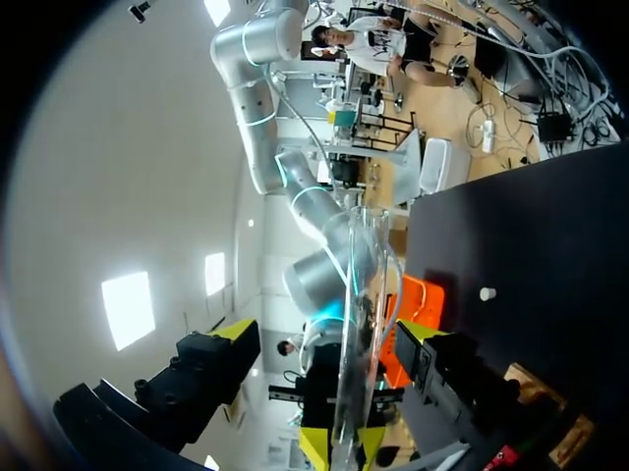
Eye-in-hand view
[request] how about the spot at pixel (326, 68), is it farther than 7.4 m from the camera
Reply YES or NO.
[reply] NO
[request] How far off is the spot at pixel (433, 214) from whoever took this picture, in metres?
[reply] The depth is 0.51 m.
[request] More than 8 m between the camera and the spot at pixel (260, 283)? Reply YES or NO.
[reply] NO
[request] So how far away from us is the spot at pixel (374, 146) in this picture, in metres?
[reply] 3.42 m, roughly.
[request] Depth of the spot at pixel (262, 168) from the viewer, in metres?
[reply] Estimated at 0.49 m.
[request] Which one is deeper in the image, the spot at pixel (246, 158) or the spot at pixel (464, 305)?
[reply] The spot at pixel (246, 158) is farther.
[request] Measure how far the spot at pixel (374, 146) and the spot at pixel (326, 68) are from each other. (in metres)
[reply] Roughly 2.86 m.
